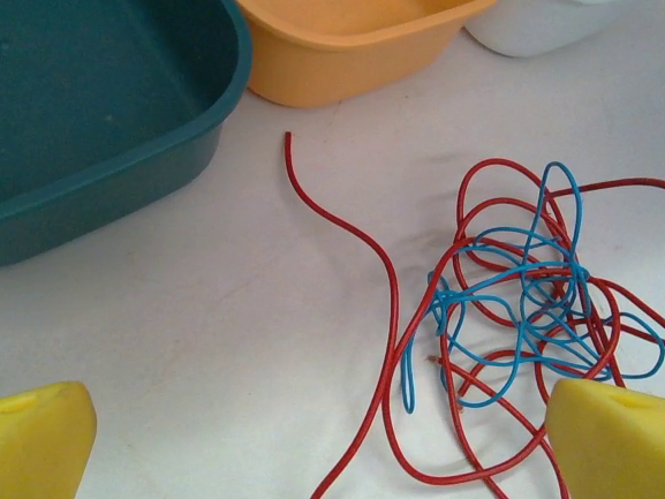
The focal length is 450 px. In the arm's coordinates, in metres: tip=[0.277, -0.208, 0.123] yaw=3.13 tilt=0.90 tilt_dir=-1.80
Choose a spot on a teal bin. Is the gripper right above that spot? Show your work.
Teal bin: pixel (95, 74)
Going straight down, the gripper lands at: (251, 421)
Gap right in the image ~ -0.088 m
Gap up in the image ~ 0.161 m
Image right, in the arm's axes = (cos(yaw), sin(yaw)) = (cos(3.13), sin(3.13)) = (-1.000, 0.012)
Image up, in the arm's axes = (-sin(yaw), cos(yaw)) = (-0.012, -1.000)
Move = gap right * image right + gap up * image up = -0.088 * (-1.000, 0.012) + 0.161 * (-0.012, -1.000) = (0.086, -0.162) m
New position = tip + move = (0.277, -0.208) + (0.086, -0.162) = (0.363, -0.370) m
Length of the move = sqrt(0.086**2 + (-0.162)**2) = 0.183 m
Lined up (within 0.02 m)? 0.183 >= 0.02, so no
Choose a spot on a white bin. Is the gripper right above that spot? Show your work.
White bin: pixel (545, 12)
Going straight down, the gripper lands at: (251, 421)
Gap right in the image ~ 0.153 m
Gap up in the image ~ 0.219 m
Image right, in the arm's axes = (cos(yaw), sin(yaw)) = (cos(3.13), sin(3.13)) = (-1.000, 0.012)
Image up, in the arm's axes = (-sin(yaw), cos(yaw)) = (-0.012, -1.000)
Move = gap right * image right + gap up * image up = 0.153 * (-1.000, 0.012) + 0.219 * (-0.012, -1.000) = (-0.156, -0.217) m
New position = tip + move = (0.277, -0.208) + (-0.156, -0.217) = (0.121, -0.425) m
Length of the move = sqrt((-0.156)**2 + (-0.217)**2) = 0.267 m
Lined up (within 0.02 m)? 0.267 >= 0.02, so no
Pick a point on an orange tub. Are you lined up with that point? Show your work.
Orange tub: pixel (359, 6)
Going straight down, the gripper lands at: (251, 421)
Gap right in the image ~ 0.055 m
Gap up in the image ~ 0.246 m
Image right, in the arm's axes = (cos(yaw), sin(yaw)) = (cos(3.13), sin(3.13)) = (-1.000, 0.012)
Image up, in the arm's axes = (-sin(yaw), cos(yaw)) = (-0.012, -1.000)
Move = gap right * image right + gap up * image up = 0.055 * (-1.000, 0.012) + 0.246 * (-0.012, -1.000) = (-0.058, -0.245) m
New position = tip + move = (0.277, -0.208) + (-0.058, -0.245) = (0.219, -0.453) m
Length of the move = sqrt((-0.058)**2 + (-0.245)**2) = 0.252 m
Lined up (within 0.02 m)? 0.252 >= 0.02, so no
